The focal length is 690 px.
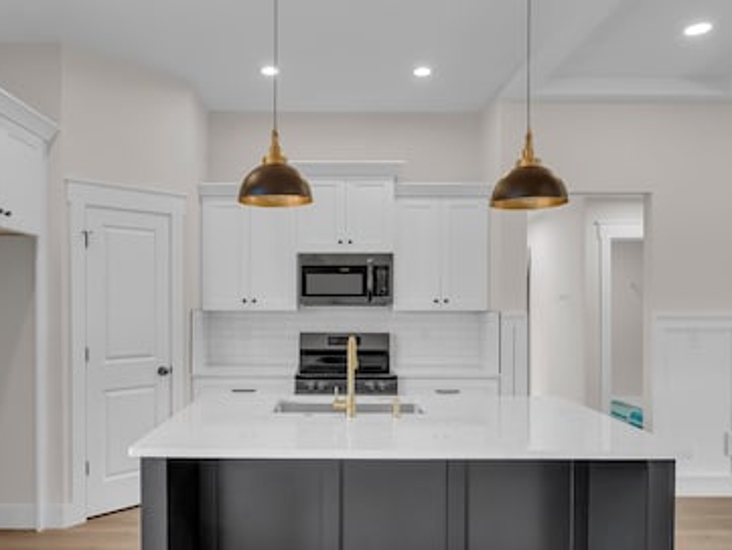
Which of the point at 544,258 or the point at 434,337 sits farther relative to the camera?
the point at 544,258

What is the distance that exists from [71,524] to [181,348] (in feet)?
4.37

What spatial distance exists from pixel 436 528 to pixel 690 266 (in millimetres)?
3176

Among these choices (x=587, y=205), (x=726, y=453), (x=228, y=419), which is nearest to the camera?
(x=228, y=419)

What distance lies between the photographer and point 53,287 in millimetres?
4079

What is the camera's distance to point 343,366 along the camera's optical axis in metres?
5.34

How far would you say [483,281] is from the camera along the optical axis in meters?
5.26

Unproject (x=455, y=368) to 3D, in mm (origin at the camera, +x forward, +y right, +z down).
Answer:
(5429, 695, 740)

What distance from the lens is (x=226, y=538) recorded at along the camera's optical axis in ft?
9.53

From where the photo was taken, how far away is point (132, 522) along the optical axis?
13.6 ft

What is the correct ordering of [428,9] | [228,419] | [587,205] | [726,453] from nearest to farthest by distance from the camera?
[228,419], [428,9], [726,453], [587,205]

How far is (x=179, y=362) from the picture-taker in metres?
4.75

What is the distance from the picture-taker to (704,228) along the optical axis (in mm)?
5099

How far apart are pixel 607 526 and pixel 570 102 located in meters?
3.32

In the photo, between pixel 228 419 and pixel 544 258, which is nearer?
pixel 228 419

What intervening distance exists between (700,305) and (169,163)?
154 inches

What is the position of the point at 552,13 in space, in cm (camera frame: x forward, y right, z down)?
(382, 100, -140)

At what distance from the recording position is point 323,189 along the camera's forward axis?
5.25m

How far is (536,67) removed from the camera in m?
4.58

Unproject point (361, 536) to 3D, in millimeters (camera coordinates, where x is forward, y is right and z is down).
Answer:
(2895, -20, 1119)

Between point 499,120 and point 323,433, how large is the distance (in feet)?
11.0

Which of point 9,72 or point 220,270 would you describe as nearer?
point 9,72

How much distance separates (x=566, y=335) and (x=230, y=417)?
15.8 ft
